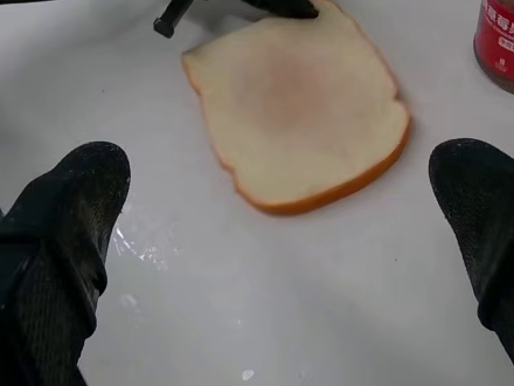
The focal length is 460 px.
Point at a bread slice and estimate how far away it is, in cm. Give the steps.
Location: (306, 119)
Edges: (214, 148), (388, 68)
Size in pixels = √((388 − 214)² + (148 − 68)²) = 192 px
Actual size ≈ 10.3 cm
Depth = focal length × actual size / size in pixels = 460 × 10.3 / 192 = 24.7 cm
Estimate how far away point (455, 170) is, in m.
0.09
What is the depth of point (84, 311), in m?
0.07
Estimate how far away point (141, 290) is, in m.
0.23
